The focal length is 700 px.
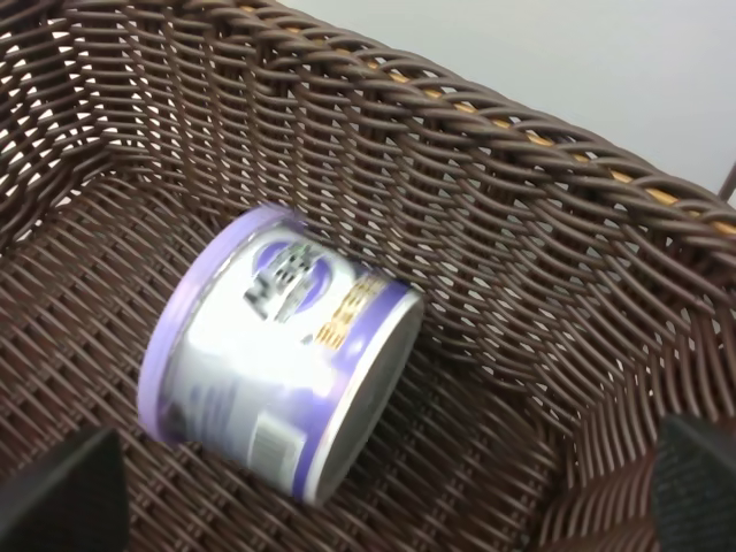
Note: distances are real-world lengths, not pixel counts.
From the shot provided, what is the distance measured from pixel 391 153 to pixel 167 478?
0.475 ft

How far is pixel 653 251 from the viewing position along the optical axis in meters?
0.202

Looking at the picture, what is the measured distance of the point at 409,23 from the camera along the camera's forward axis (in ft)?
1.184

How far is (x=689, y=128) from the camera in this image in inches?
12.64

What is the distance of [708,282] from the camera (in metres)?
0.197

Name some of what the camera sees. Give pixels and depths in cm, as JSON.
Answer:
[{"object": "tub", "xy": [276, 357], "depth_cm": 20.2}]

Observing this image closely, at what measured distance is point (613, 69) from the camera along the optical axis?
1.085 feet

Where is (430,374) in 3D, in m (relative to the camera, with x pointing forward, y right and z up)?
(0.290, 0.025, -0.040)

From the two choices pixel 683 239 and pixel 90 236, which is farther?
pixel 90 236

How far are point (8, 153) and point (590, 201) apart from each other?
232mm

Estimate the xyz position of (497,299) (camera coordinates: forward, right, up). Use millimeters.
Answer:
(255, 46, -8)

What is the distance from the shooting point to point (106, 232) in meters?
0.313

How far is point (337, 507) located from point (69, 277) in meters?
0.150

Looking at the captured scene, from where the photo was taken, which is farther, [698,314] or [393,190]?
[393,190]

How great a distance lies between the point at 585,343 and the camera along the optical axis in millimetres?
241

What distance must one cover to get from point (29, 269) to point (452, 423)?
191 mm

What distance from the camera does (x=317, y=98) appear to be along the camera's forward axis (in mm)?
240

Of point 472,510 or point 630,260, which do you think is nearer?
point 630,260
